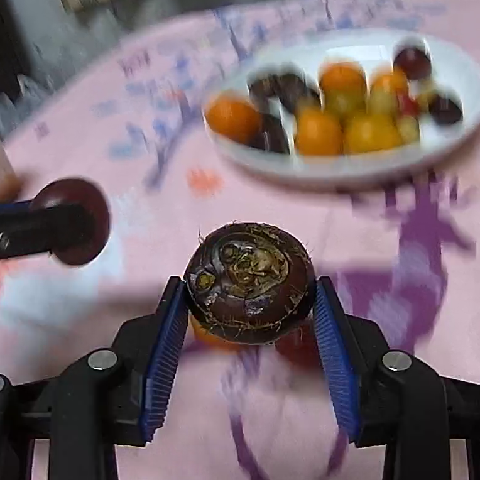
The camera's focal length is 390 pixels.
(1) Which side of the dark purple fruit at (250,276), left or right, should a spoon go if it must sit between the dark purple fruit at (250,276) and the dark cherry at (445,112) in the picture?
Solution: right
(2) Which border of the image, left or right, is farther from the round white plate at (369,46)?
Solution: left
(3) If the dark cherry at (445,112) were moved to the other side of the dark purple fruit at (250,276), which way would it travel in the picture, left or right?
Solution: left
(4) Which of the dark cherry at (445,112) or the dark purple fruit at (250,276) could a straight wire from the camera reach only using the longer length?
Solution: the dark cherry
